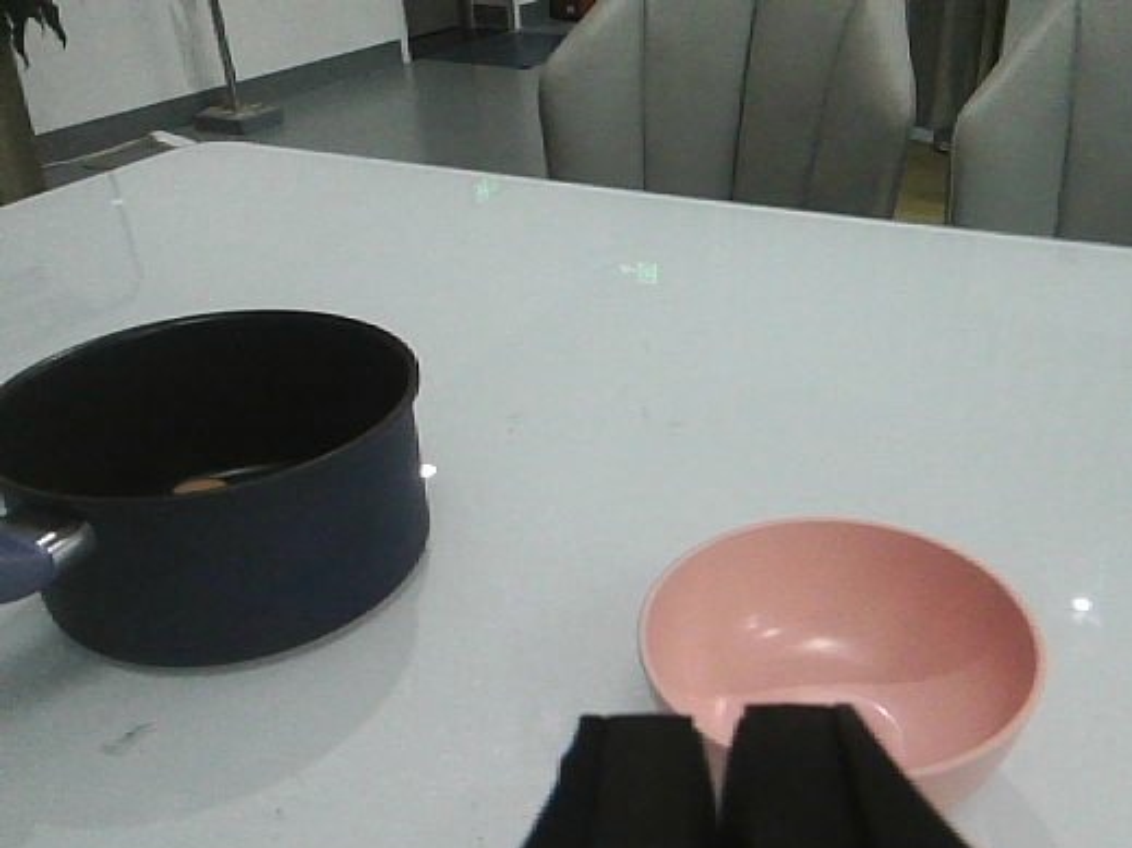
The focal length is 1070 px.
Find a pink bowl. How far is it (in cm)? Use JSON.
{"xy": [875, 620], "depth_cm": 41.2}
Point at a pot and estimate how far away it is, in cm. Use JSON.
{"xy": [293, 517], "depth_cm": 39.5}
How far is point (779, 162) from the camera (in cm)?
132.7
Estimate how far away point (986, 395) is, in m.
0.621
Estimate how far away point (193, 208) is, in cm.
92.7
